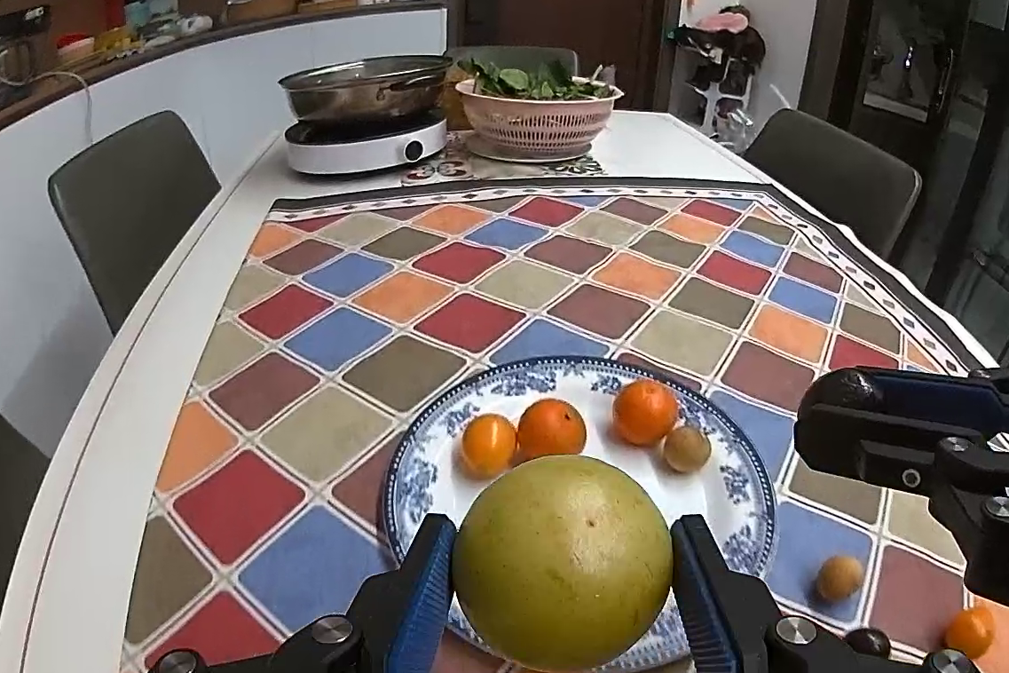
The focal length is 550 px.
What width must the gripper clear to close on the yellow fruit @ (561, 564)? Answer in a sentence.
The yellow fruit @ (561, 564) is approximately 4.3cm in width.
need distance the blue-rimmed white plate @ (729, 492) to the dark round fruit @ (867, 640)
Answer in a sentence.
The distance from the blue-rimmed white plate @ (729, 492) to the dark round fruit @ (867, 640) is 11.9cm.
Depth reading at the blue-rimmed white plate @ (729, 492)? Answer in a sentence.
The blue-rimmed white plate @ (729, 492) has a depth from the camera of 30.3cm.
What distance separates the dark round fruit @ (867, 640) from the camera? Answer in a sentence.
Seen from the camera, the dark round fruit @ (867, 640) lies at a depth of 21.4cm.
